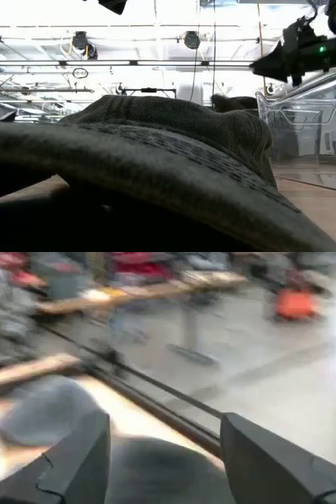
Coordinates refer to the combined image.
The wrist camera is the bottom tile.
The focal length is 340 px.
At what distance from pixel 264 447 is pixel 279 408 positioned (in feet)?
7.859

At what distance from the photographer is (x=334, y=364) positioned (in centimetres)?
297.6

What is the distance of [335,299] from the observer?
4864 mm

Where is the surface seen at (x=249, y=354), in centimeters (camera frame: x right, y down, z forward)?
(76.7, -22.5, 329.1)

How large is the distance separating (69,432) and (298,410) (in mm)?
2078

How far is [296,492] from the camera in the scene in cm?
6.7

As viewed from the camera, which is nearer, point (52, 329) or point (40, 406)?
point (40, 406)

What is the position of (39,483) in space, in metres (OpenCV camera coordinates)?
(-0.024, 0.020, 0.060)

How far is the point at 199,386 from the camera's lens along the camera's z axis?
2698 millimetres

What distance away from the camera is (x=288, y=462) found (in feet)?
0.242

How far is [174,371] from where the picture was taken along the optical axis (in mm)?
3009

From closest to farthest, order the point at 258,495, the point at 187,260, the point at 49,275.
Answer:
the point at 258,495 → the point at 49,275 → the point at 187,260

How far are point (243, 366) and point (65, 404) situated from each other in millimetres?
2648

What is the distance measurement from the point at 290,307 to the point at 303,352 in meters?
1.167

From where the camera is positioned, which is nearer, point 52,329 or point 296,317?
point 52,329

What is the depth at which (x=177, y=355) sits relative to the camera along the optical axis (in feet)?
11.097

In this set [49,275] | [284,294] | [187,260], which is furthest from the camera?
[284,294]

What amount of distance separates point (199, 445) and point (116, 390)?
25.6cm

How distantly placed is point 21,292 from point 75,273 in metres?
0.402

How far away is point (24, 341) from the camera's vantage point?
2.135 metres

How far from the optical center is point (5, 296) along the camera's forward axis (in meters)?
1.982

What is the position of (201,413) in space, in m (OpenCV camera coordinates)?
(0.223, 0.241, 2.321)

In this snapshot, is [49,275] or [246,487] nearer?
[246,487]
